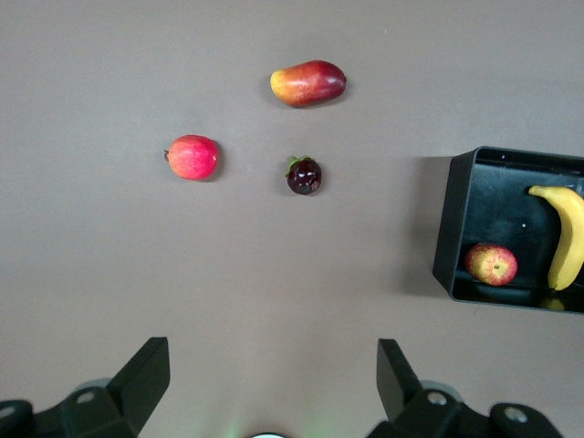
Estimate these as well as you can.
Reading the photo as a north-up map, which of the apple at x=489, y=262 or the smooth pink-red round fruit at x=192, y=157 would you reach first when walking in from its southern edge? the apple
From the camera's view, a person staring at the banana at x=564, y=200 hears 'look at the smooth pink-red round fruit at x=192, y=157'. Which way do they turn, left or right? left
Would a line sliding down from the top of the photo reach the smooth pink-red round fruit at x=192, y=157 before the apple? yes
To push the apple closer to the smooth pink-red round fruit at x=192, y=157, which way in the camera image should the gripper shove it, left or right? left
